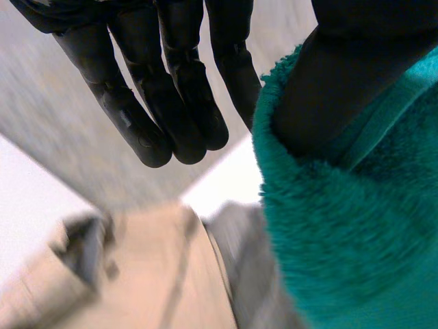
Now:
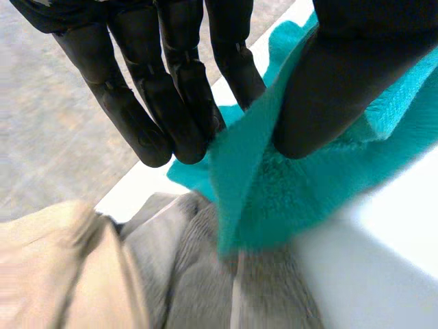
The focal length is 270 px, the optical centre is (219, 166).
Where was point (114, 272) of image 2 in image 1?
[207, 245]
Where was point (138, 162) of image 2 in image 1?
[210, 169]
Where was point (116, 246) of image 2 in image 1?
[205, 231]
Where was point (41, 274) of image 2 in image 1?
[168, 241]
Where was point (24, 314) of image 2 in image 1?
[163, 260]
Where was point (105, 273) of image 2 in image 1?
[201, 245]
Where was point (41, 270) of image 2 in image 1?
[168, 239]
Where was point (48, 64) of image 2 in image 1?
hidden
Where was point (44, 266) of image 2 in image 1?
[169, 237]
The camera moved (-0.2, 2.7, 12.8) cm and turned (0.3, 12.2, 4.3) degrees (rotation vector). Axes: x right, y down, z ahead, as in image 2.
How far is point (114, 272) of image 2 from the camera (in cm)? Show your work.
Match in image 1: (207, 245)
Lens distortion: small
With the camera's turn undone = (207, 245) rotated by (-0.3, -12.2, -4.3) degrees = (154, 252)
Parallax in x = 154 − 114 = 40 px
Pixels from centre = 154 − 219 = -65 px
Depth = (focal length × move right − pixels from centre × move ahead) / parallax = (270 × (-0.2) − (-65) × 12.8) / 40 = (-54 − (-832)) / 40 = 778 / 40 = 19.4 cm
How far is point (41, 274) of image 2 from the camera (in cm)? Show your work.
Match in image 1: (168, 241)
Lens distortion: small
With the camera's turn undone = (168, 241) rotated by (-0.3, -12.2, -4.3) degrees = (111, 254)
Parallax in x = 111 − 41 = 70 px
Pixels from centre = 111 − 219 = -108 px
Depth = (focal length × move right − pixels from centre × move ahead) / parallax = (270 × (-0.2) − (-108) × 12.8) / 70 = (-54 − (-1382.4)) / 70 = 1328.4 / 70 = 19.0 cm
